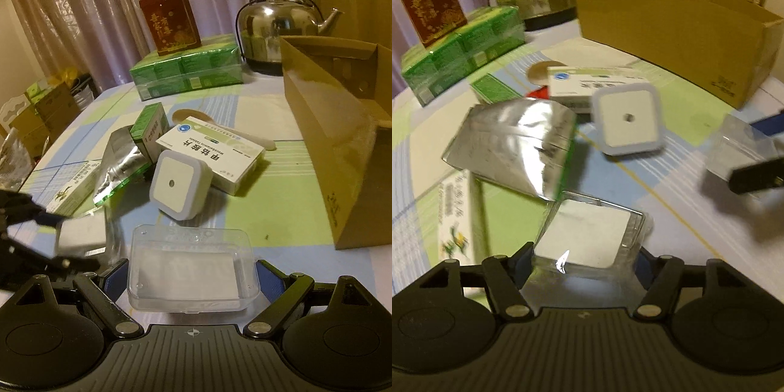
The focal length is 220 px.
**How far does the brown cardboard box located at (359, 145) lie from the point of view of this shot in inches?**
approx. 4.5 inches

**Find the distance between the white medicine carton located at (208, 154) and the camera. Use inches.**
approx. 10.5 inches

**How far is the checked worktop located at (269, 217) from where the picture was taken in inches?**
approx. 9.0 inches

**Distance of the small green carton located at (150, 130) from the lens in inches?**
approx. 12.4 inches

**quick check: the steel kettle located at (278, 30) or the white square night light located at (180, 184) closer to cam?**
the white square night light

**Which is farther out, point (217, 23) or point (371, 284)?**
point (217, 23)

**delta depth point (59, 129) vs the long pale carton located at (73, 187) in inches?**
approx. 32.1 inches

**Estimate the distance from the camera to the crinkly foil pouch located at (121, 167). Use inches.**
approx. 10.0 inches

